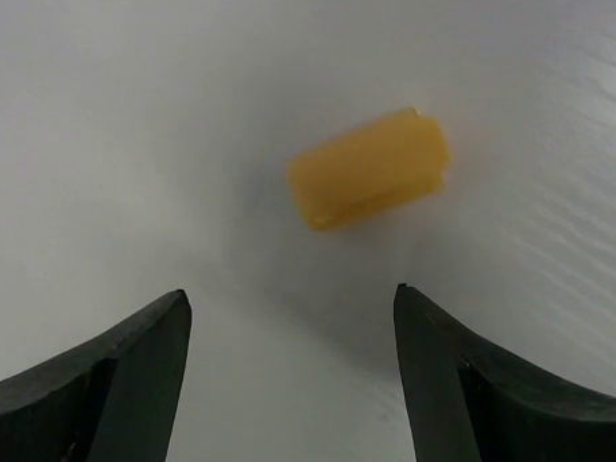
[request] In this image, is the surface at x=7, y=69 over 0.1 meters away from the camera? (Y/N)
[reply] Y
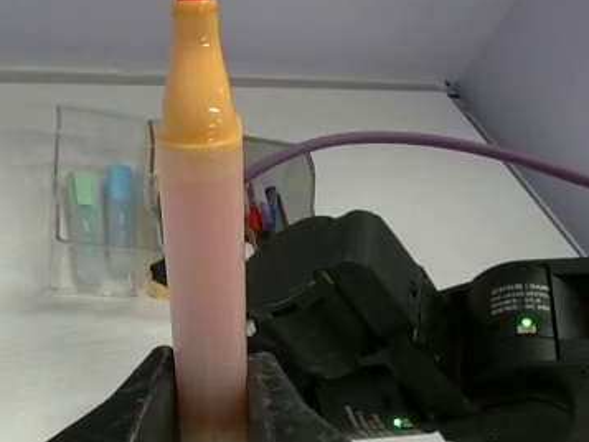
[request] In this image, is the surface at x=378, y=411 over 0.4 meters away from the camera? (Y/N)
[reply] N
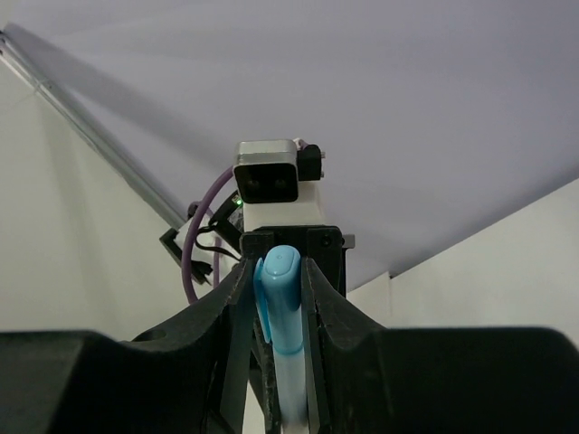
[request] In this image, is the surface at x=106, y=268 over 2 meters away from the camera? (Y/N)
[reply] N
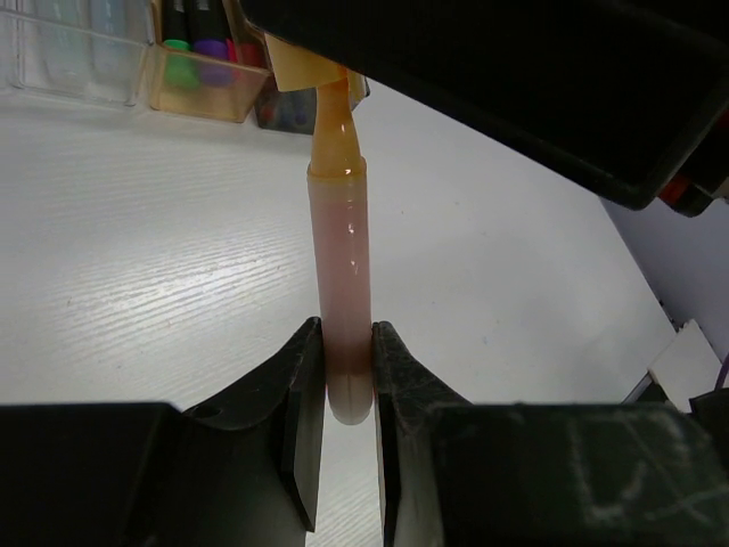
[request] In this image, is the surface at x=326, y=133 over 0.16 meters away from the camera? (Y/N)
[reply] N
